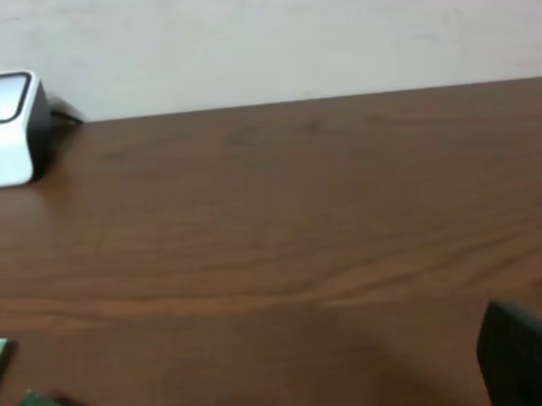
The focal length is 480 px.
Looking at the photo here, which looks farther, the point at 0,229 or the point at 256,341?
the point at 0,229

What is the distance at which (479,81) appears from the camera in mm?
608

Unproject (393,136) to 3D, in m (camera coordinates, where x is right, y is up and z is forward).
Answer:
(0.126, 0.070, 0.508)

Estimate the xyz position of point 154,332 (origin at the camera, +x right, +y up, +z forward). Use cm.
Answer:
(-7.6, -8.4, 30.9)

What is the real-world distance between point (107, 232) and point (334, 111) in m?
0.30

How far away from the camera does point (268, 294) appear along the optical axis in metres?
0.33

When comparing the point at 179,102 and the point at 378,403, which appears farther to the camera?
the point at 179,102

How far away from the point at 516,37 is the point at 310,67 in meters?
0.24

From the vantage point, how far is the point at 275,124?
1.800 feet

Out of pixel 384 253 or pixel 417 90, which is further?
pixel 417 90

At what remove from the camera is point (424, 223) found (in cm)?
38.8

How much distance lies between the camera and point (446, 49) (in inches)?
22.88

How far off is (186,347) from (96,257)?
0.12 m

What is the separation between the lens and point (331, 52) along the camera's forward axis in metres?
0.57

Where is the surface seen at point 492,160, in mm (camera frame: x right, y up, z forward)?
(203, 40, 459)

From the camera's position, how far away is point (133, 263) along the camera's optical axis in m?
0.36

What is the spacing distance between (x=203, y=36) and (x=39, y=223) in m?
0.28

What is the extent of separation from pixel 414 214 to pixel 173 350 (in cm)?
21.7

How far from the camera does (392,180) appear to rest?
0.44 metres

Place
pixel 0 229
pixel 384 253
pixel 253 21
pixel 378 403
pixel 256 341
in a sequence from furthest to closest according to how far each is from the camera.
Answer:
1. pixel 253 21
2. pixel 0 229
3. pixel 384 253
4. pixel 256 341
5. pixel 378 403

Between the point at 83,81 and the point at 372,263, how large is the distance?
0.41 m

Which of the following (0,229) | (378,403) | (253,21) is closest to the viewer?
(378,403)

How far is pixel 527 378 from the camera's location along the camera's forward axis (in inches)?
3.41
